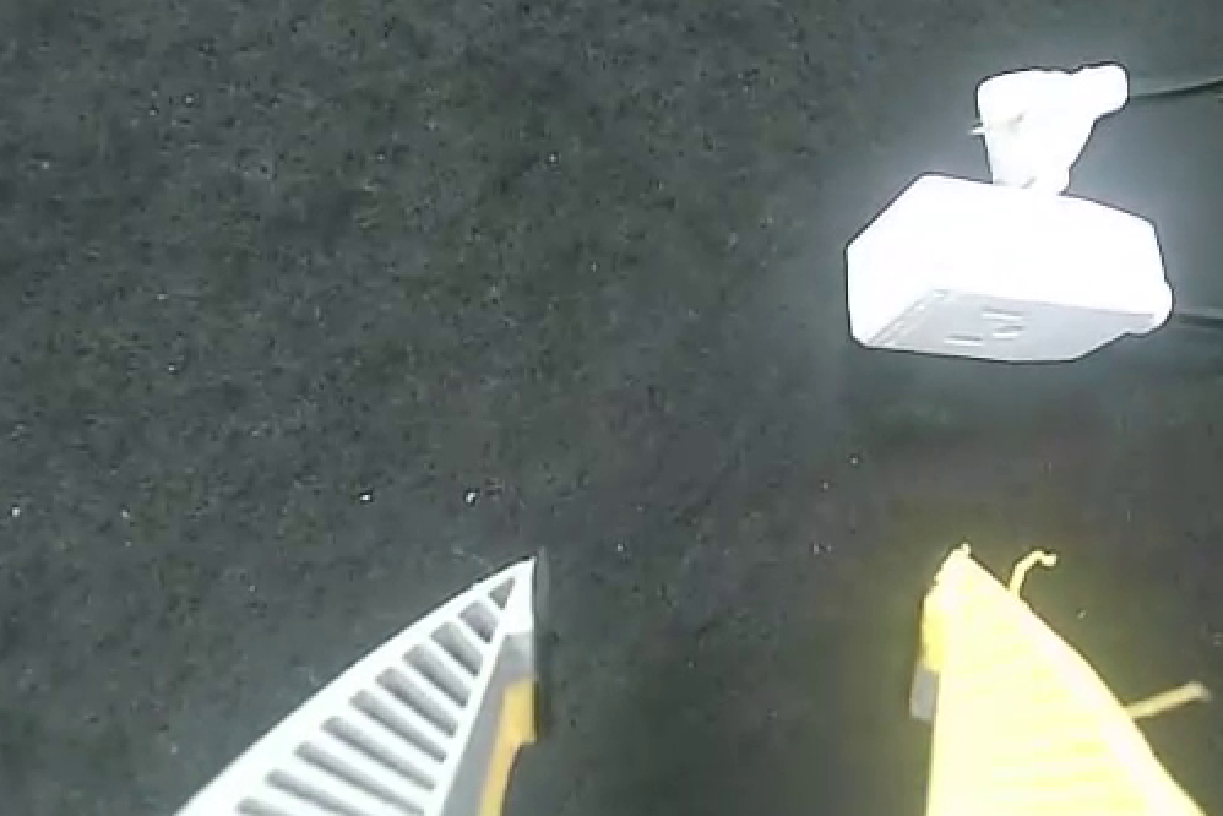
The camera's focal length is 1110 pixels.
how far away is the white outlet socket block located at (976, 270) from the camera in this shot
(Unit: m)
0.183 m
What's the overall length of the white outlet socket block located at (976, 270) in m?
0.056 m
